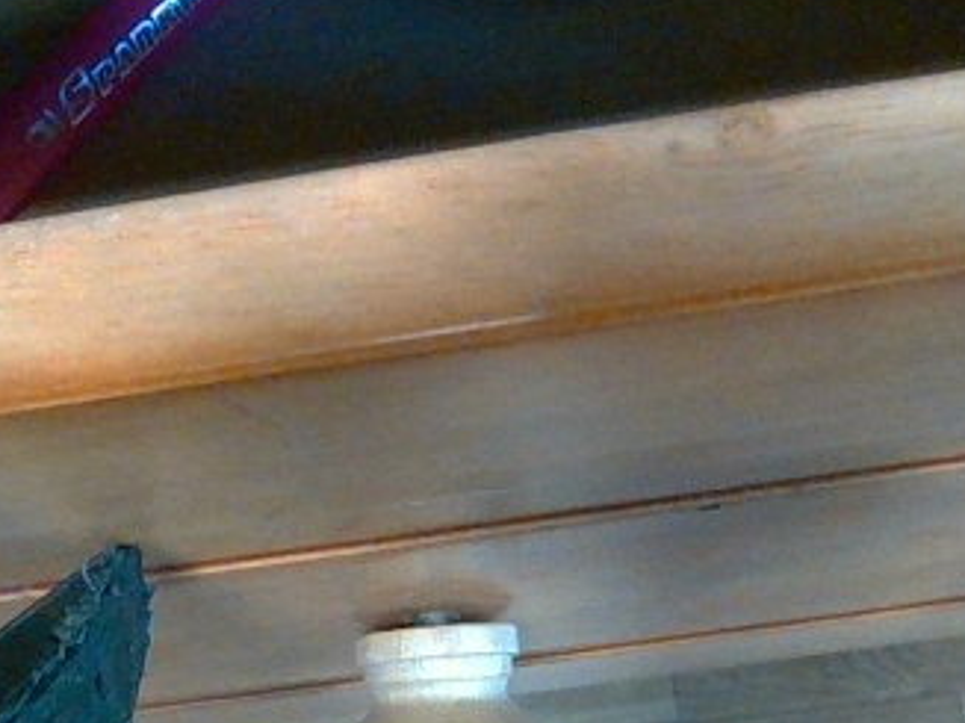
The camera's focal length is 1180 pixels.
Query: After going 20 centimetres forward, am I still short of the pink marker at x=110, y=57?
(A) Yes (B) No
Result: (B) No
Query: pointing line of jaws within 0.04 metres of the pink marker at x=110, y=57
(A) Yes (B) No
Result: (B) No
